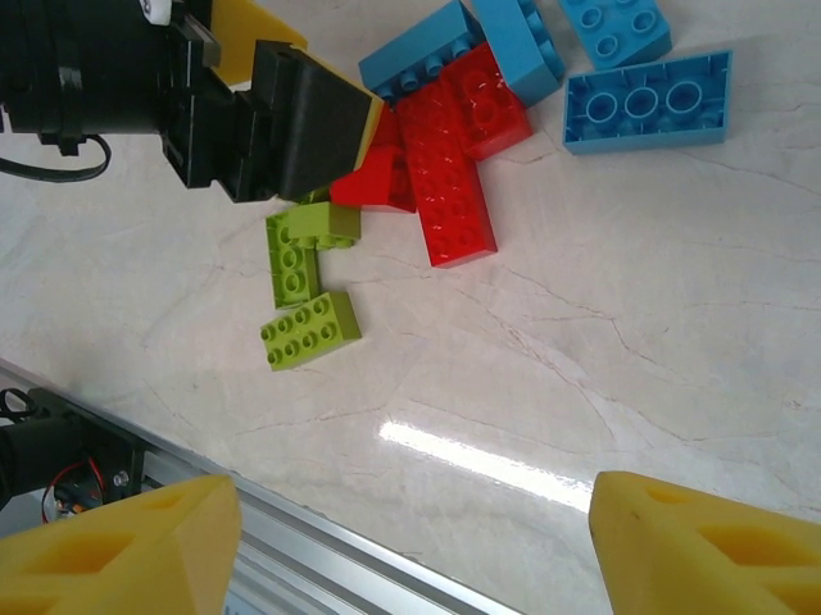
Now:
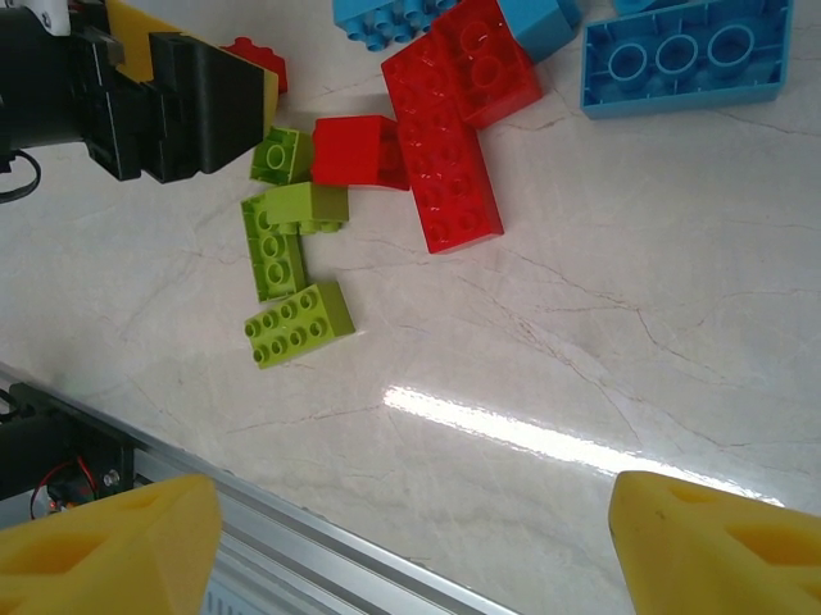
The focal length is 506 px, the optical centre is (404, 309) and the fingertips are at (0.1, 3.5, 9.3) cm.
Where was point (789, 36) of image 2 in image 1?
[729, 91]
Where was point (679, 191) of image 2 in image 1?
[647, 216]
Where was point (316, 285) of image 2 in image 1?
[328, 293]
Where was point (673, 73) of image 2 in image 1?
[639, 118]
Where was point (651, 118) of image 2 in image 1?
[622, 155]
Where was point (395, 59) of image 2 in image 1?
[408, 100]
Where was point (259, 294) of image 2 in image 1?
[276, 301]
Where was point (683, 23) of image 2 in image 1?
[647, 78]
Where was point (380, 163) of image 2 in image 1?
[391, 187]
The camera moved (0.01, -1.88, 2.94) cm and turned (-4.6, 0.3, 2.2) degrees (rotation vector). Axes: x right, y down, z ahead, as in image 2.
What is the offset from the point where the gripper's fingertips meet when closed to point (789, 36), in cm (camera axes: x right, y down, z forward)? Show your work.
Match in image 1: (729, 91)
Lens distortion: small
Corrected for the turn = (729, 91) rotated by (4.6, -0.3, -2.2) degrees = (729, 29)
Parallax in x = 729 - 789 = -60 px
Pixels from centre = 729 - 404 = 325 px
Depth = (focal length · move right - pixels from centre · move ahead) / parallax = (506 · 0.01 - 325 · 2.94) / (-60) = (5.06 - 955.5) / (-60) = -950.44 / (-60) = 15.8 cm
Right of the camera ≈ 12.2 cm
Down from the camera ≈ -8.6 cm
From the fingertips = (right, down, depth) - fingertips = (12.2, -8.6, 15.8) - (0.1, 3.5, 9.3) = (12.1, -12.1, 6.5) cm
Between the fingers? no
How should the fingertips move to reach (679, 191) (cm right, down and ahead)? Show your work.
Match in image 1: (647, 216)
Lens distortion: small
Corrected for the turn = (647, 216) rotated by (4.6, -0.3, -2.2) degrees = (644, 164)
Parallax in x = 644 - 679 = -35 px
Pixels from centre = 644 - 404 = 240 px
Depth = (focal length · move right - pixels from centre · move ahead) / parallax = (506 · 0.01 - 240 · 2.94) / (-35) = (5.06 - 705.6) / (-35) = -700.54 / (-35) = 20.0 cm
Right of the camera = (x - centre x) · depth / focal length = (679 - 404) · 20.0 / 506 = 10.9 cm
Down from the camera = (y - centre y) · depth / focal length = (191 - 309) · 20.0 / 506 = -4.7 cm
From the fingertips = (right, down, depth) - fingertips = (10.9, -4.7, 20.0) - (0.1, 3.5, 9.3) = (10.8, -8.2, 10.7) cm
Between the fingers? no
